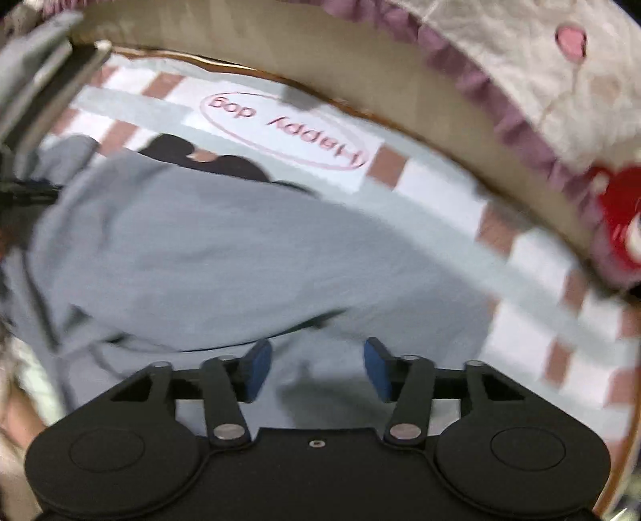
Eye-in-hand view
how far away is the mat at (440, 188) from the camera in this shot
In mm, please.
373 millimeters

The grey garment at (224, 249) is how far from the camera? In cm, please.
28.9 centimeters

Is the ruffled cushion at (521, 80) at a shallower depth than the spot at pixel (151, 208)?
Yes

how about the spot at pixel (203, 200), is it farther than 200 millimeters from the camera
Yes

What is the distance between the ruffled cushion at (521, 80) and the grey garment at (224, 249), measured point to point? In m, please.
0.344 meters

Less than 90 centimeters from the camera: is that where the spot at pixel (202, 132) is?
Yes

